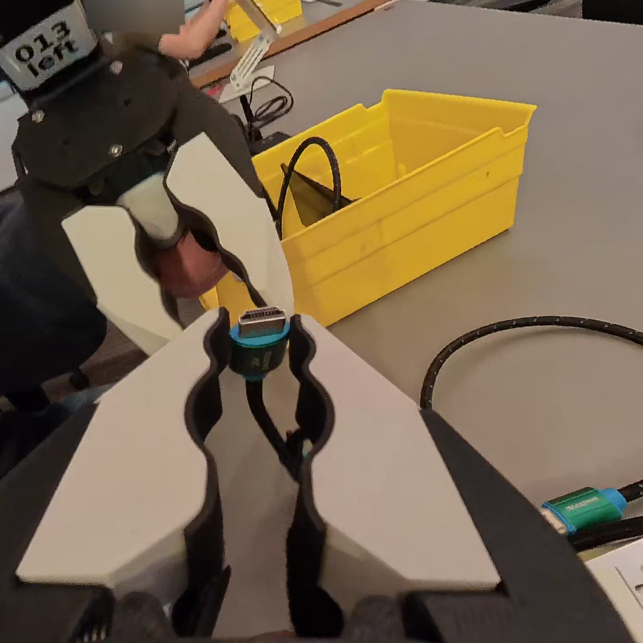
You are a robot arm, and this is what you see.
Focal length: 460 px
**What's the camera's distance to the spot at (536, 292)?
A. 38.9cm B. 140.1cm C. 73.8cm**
A

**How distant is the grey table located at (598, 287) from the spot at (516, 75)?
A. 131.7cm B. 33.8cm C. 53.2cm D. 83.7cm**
C

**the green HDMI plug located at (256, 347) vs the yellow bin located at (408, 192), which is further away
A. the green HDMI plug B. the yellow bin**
B

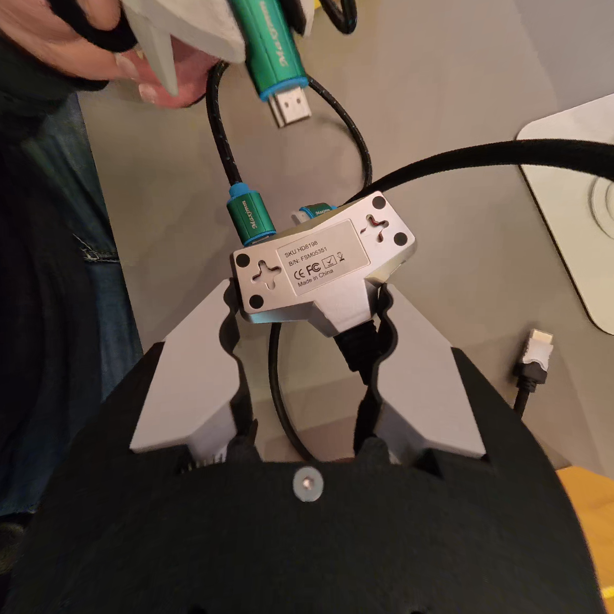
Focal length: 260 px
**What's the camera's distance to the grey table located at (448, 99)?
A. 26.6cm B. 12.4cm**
A

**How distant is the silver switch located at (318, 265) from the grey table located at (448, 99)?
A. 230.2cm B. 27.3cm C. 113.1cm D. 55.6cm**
B

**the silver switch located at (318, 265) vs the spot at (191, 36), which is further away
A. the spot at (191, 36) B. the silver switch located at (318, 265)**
B

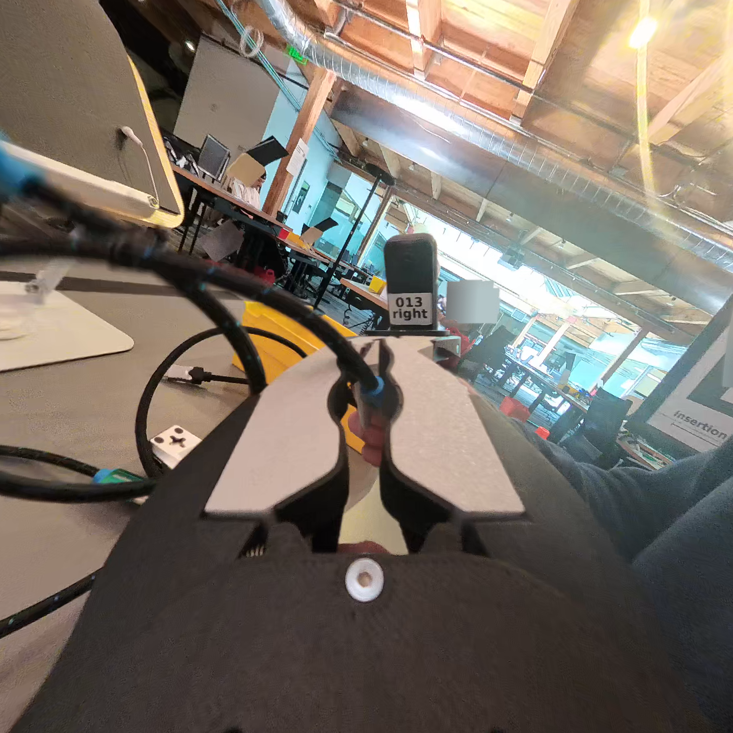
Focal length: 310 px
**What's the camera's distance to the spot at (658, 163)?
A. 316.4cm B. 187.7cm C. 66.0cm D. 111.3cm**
A

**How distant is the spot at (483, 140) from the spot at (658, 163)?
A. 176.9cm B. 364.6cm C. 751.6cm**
A

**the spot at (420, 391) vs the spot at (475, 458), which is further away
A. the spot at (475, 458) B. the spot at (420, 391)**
B

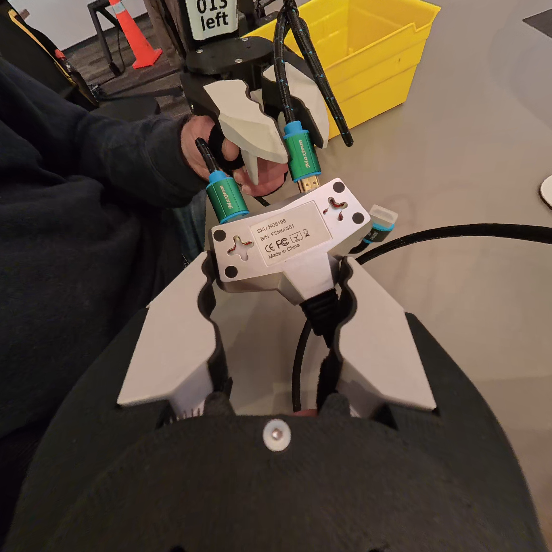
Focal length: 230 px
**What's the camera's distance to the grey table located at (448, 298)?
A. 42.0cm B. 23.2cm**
B

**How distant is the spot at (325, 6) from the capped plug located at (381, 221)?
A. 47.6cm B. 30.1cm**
A

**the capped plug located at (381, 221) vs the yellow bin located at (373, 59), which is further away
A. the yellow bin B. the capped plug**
A

